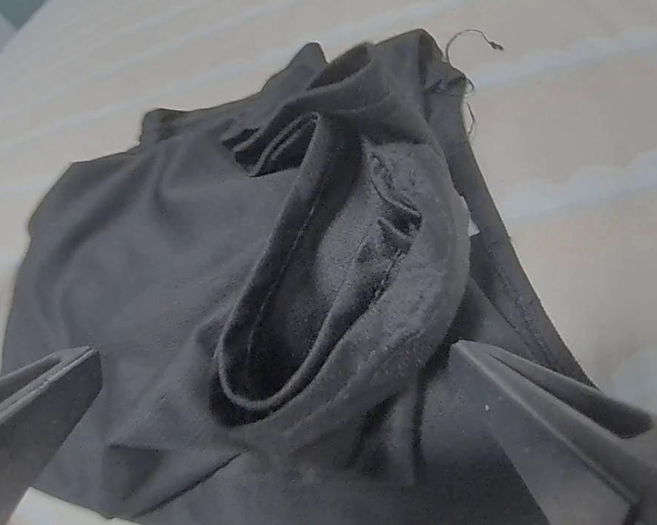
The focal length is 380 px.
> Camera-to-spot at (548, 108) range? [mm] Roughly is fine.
Approx. 164 mm.
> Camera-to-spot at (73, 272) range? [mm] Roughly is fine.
Approx. 182 mm.
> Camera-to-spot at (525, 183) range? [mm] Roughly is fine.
Approx. 156 mm.
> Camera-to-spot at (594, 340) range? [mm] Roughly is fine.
Approx. 126 mm.
